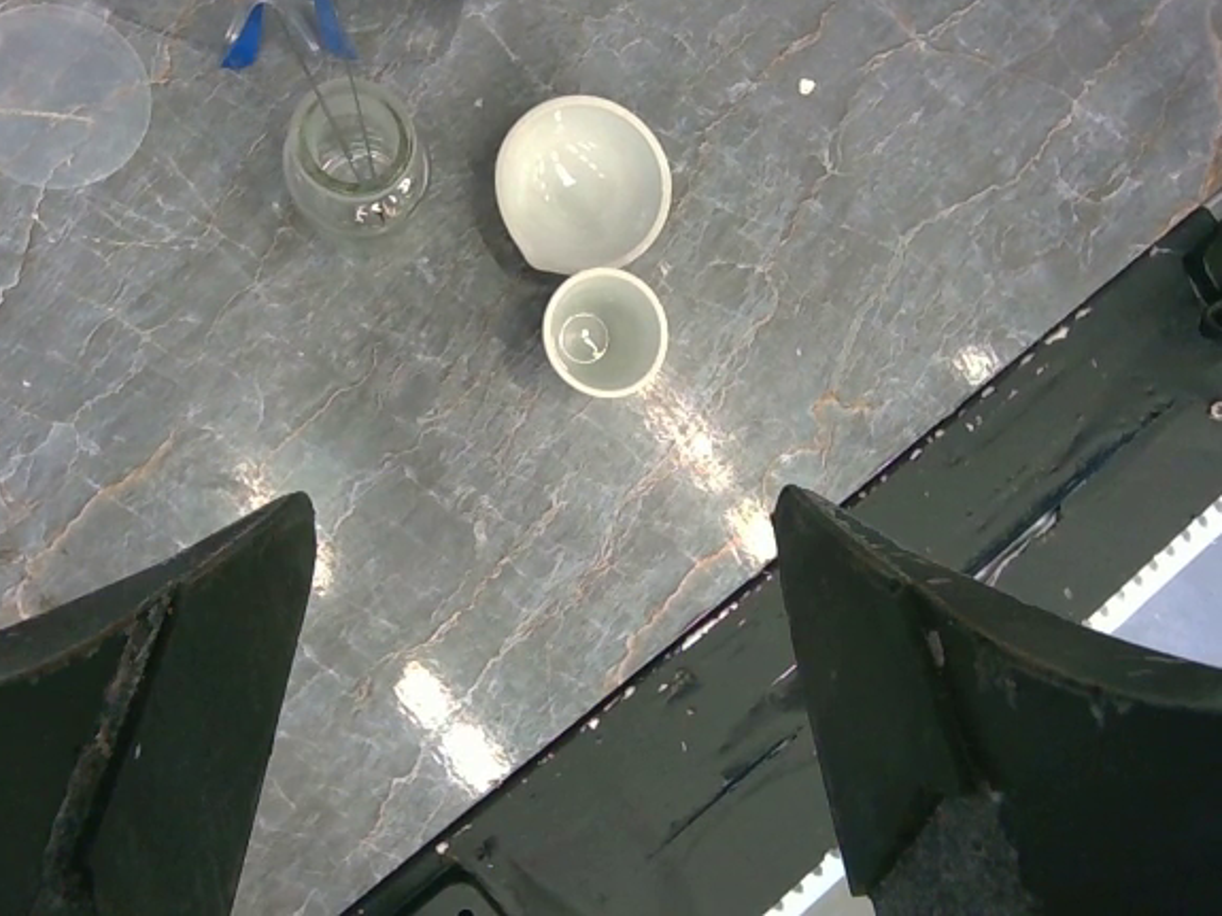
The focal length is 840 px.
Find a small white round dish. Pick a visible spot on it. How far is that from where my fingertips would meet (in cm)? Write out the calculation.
Where the fingertips would meet: pixel (544, 513), depth ≈ 14.9 cm
Small white round dish: pixel (581, 171), depth ≈ 31.0 cm
Ahead = object depth - fingertip depth = 31.0 - 14.9 = 16.1 cm
Right of the fingertips ≈ 1.2 cm
Down from the fingertips ≈ -10.7 cm
Total distance = √(ahead² + right² + down²) = √(16.1² + 1.2² + (-10.7)²) = 19.4 cm
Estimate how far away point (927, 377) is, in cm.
35.6
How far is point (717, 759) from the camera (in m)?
0.34
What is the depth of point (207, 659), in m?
0.10
